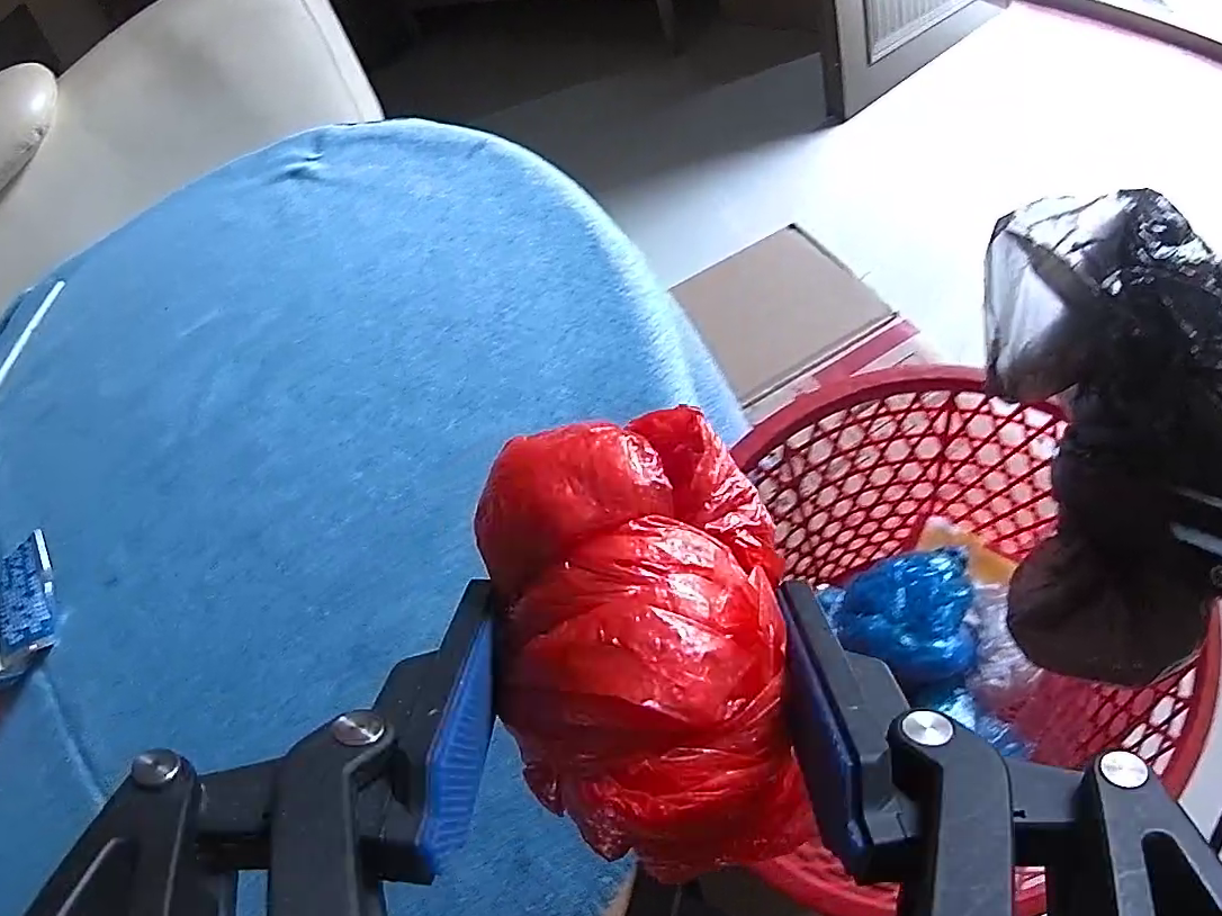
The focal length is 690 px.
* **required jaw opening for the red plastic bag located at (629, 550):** 45 millimeters
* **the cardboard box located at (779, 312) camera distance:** 489 millimeters
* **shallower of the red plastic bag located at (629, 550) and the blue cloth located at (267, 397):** the red plastic bag
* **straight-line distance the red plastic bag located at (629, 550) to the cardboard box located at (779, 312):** 412 millimeters
